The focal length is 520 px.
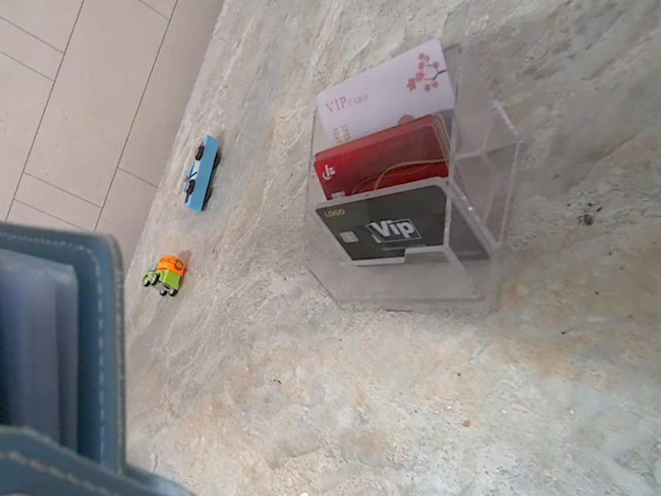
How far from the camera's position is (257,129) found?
554 mm

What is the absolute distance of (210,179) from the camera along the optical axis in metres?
0.577

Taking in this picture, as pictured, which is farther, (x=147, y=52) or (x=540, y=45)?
(x=147, y=52)

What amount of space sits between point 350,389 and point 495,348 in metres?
0.092

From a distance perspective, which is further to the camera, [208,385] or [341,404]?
[208,385]

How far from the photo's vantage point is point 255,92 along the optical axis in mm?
584

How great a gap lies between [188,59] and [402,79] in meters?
0.533

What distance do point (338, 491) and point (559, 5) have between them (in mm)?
295

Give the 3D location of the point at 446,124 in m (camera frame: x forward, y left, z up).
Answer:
(0.312, -0.054, 0.058)

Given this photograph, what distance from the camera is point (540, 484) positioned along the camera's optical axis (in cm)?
27.1

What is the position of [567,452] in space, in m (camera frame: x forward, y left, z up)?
(0.270, -0.098, -0.086)

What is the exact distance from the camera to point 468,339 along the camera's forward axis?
0.321 m

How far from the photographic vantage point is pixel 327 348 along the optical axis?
0.385 metres

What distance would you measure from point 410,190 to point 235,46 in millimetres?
431

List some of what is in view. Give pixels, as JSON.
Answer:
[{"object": "clear acrylic stand", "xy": [480, 180]}]

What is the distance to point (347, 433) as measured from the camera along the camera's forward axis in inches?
13.68

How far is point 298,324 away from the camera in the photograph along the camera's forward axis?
412 mm

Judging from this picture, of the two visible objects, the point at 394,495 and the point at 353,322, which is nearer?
the point at 394,495
